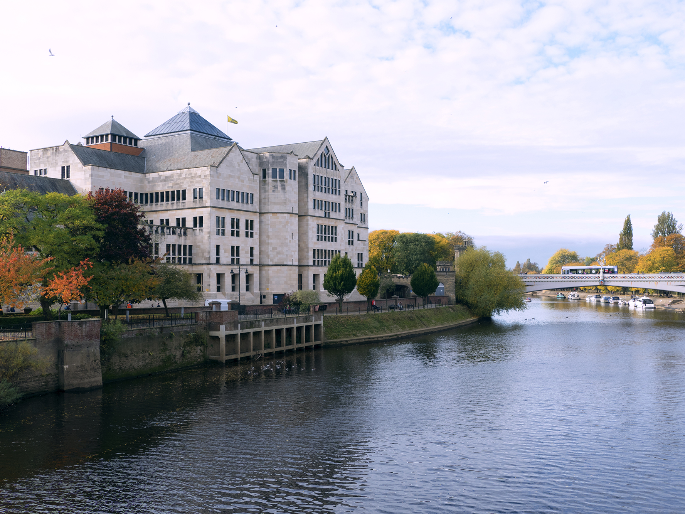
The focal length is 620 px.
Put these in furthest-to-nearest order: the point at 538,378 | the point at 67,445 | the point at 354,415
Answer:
the point at 538,378
the point at 354,415
the point at 67,445

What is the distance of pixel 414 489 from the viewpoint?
29815 mm

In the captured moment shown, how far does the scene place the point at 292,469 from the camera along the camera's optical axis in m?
32.6

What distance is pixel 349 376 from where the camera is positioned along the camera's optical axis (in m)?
58.3

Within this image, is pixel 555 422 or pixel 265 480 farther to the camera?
pixel 555 422

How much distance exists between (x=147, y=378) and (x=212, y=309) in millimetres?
21564

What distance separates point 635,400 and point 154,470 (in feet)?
116

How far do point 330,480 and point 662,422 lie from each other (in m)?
23.7

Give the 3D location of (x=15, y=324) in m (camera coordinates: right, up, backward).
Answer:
(-27.03, -5.62, -51.86)

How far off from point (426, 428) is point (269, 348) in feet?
118

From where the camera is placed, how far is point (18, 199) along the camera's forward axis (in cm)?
5718

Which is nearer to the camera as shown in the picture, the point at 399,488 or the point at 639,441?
the point at 399,488

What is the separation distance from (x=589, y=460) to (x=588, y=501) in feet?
18.6

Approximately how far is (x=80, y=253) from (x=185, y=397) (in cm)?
2088

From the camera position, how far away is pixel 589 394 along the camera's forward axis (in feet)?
162

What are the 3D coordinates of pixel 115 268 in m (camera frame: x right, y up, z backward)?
(-22.00, -1.16, -60.55)

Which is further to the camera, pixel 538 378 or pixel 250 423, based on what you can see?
pixel 538 378

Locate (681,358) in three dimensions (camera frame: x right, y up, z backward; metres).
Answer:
(36.66, -11.02, -66.89)

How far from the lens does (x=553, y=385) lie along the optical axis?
175 ft

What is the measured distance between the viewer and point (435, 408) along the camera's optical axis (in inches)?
1782

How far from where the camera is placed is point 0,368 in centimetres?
4436

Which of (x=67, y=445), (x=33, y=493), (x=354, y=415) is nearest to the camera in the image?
(x=33, y=493)

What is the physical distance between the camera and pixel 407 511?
90.2 feet
